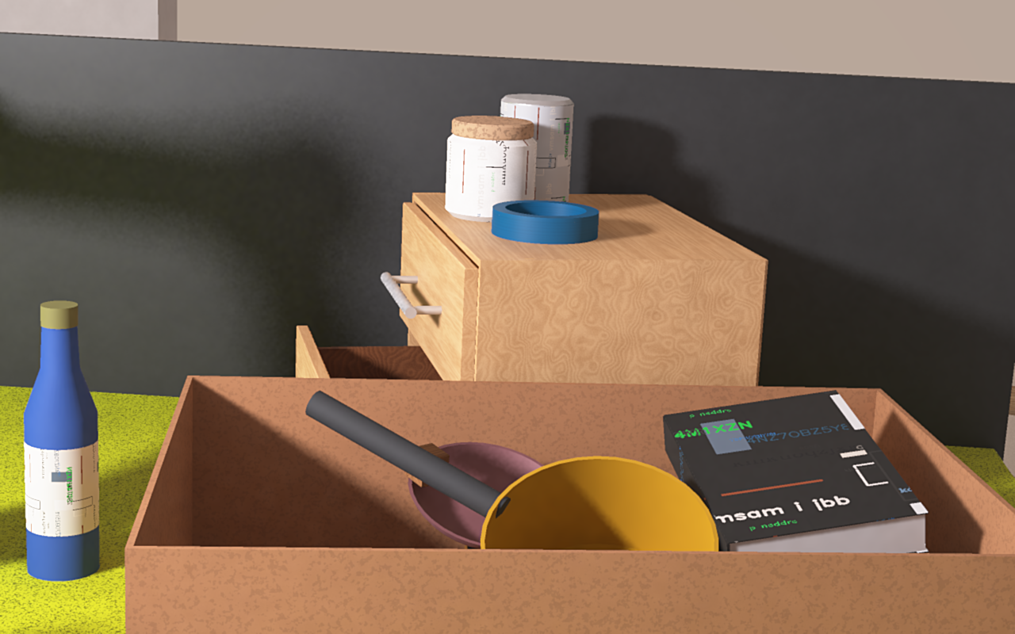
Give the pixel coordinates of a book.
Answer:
[794,478]

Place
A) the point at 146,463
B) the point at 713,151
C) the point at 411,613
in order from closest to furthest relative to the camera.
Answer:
the point at 411,613 → the point at 146,463 → the point at 713,151

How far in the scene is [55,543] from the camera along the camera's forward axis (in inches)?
54.94

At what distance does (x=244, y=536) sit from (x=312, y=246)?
52.7 centimetres

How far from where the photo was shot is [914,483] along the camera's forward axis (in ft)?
4.48

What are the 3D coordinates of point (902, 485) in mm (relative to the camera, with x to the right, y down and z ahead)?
(288, 123, 1223)

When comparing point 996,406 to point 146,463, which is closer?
point 146,463

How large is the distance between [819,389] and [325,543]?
1.477ft

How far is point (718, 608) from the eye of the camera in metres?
1.07

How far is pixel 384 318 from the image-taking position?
1.91 m

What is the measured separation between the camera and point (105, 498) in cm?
160.6

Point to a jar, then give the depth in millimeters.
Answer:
[488, 165], 1600 millimeters

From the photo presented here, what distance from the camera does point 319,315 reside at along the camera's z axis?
6.283 ft

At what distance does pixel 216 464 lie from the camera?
142.8 cm

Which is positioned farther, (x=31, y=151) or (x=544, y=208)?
(x=31, y=151)

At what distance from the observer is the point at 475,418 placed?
1439mm

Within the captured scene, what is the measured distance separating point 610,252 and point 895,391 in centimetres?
54.0

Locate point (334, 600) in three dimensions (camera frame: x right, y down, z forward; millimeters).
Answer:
(-108, 177, 1045)

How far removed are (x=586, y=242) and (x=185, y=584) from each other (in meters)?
0.62
